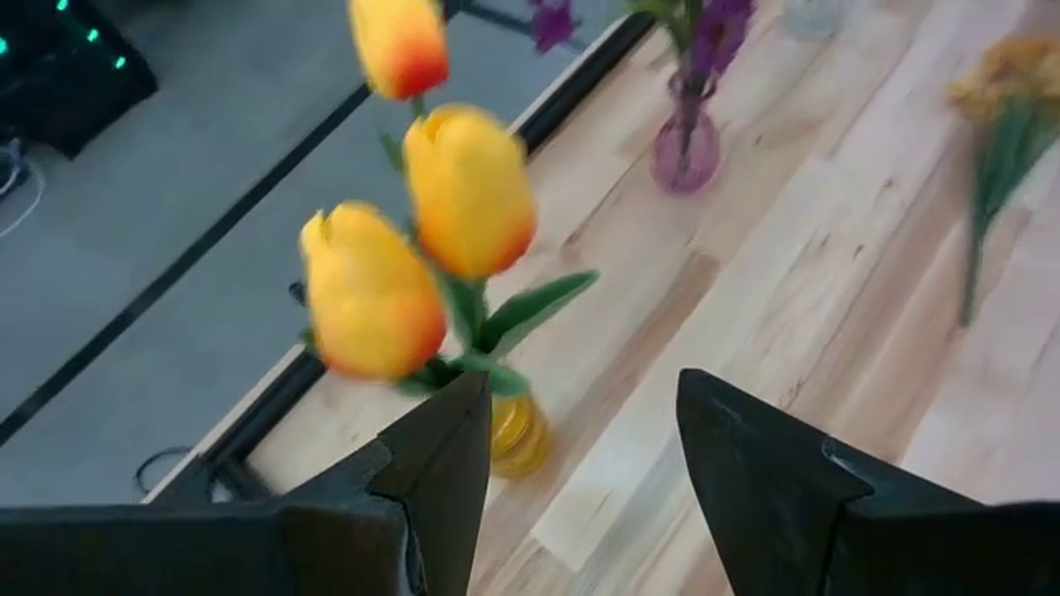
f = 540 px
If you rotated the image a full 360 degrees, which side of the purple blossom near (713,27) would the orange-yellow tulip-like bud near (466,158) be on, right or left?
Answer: Left
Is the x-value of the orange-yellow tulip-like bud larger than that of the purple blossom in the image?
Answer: No
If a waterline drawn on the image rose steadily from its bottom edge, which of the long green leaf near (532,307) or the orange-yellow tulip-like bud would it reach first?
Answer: The long green leaf
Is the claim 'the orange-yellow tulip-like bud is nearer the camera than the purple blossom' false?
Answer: No
